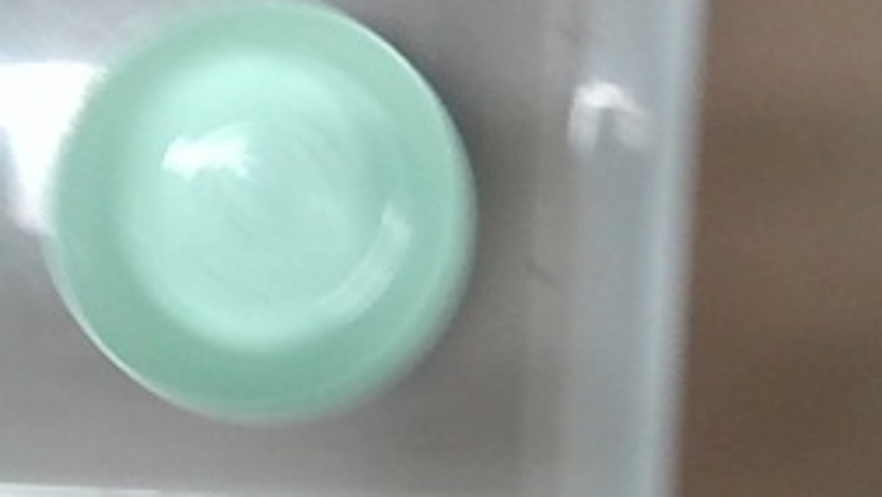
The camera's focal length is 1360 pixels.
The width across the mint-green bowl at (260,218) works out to 129 mm.
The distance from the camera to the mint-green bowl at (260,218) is 422 mm.
